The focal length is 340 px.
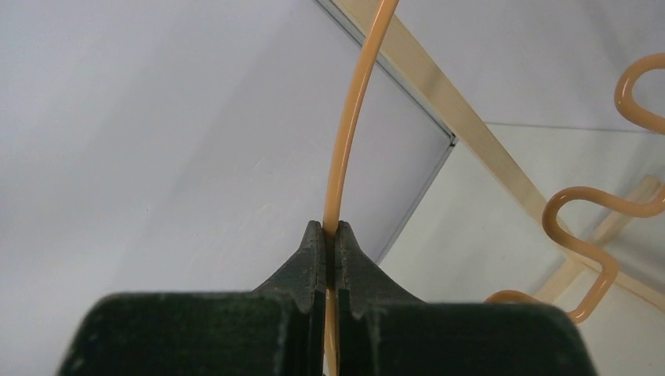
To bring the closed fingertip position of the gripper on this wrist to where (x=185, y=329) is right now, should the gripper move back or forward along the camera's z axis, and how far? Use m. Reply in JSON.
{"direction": "back", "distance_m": 0.117}

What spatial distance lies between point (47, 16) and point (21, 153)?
0.204 meters

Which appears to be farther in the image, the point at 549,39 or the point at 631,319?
the point at 549,39

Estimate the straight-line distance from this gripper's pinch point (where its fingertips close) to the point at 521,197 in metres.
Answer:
0.296

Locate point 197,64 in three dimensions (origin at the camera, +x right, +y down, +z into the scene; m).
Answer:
(-0.236, -0.212, 0.575)

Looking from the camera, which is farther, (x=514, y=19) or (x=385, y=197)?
(x=385, y=197)

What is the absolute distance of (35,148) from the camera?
50.8 cm

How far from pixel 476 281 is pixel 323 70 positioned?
0.480m

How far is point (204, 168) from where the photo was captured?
24.45 inches

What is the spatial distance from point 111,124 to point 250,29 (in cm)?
28.3

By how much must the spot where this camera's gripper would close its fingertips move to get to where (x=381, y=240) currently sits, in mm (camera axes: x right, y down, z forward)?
(115, 113, 686)

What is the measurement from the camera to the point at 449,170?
0.740 meters

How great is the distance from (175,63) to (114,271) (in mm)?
380

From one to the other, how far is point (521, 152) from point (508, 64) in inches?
6.89

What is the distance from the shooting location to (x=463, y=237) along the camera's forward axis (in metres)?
0.621

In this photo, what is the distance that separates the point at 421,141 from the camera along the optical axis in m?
0.816

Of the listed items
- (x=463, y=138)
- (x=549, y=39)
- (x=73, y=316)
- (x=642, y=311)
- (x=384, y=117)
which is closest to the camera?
(x=463, y=138)

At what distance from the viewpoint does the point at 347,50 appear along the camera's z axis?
0.682 meters

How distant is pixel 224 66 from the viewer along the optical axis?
59.4 cm

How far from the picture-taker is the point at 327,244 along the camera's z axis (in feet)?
0.383

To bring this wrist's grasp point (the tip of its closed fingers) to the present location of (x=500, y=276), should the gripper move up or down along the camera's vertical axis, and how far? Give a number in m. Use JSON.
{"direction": "down", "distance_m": 0.122}

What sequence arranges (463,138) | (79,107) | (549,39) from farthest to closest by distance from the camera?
(79,107) > (549,39) > (463,138)

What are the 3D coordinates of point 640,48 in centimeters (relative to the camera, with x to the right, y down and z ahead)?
(34.2, -15.6, 37.6)

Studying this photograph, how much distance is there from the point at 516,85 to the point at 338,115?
1.087ft

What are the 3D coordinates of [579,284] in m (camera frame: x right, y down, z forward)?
(0.322, 0.128, 0.442)

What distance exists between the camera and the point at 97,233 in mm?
571
